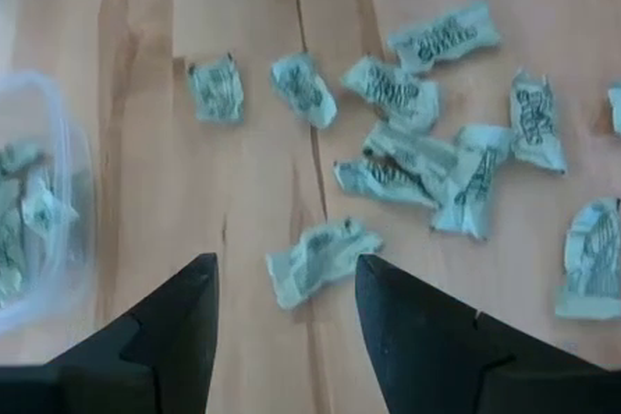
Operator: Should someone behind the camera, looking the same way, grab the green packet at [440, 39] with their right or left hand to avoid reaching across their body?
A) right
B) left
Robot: A
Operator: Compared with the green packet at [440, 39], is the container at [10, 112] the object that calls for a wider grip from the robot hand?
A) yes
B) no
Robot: A
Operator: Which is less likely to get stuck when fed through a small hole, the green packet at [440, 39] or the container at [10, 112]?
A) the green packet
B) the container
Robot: A
